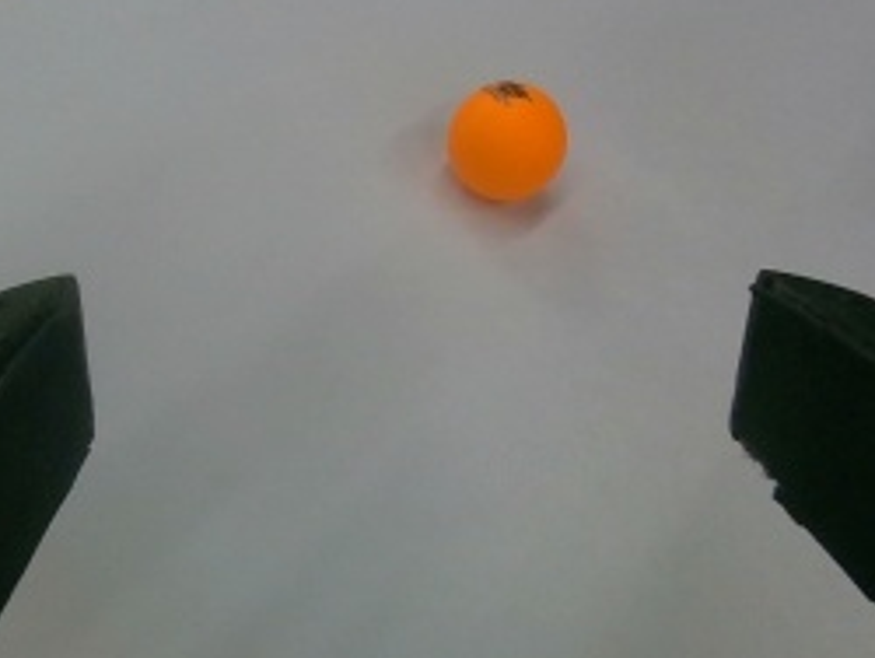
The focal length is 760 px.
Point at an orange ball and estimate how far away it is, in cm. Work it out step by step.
Location: (509, 131)
Edge pixels: (507, 82), (507, 201)
Size in pixels = 201 - 82 = 119 px
Real size ≈ 3.9 cm
Distance from the camera = focal length · real size / size in pixels = 760 · 3.9 / 119 = 24.9 cm
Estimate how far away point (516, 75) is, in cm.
31.6
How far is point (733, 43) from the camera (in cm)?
35.0
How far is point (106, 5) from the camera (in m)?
0.310
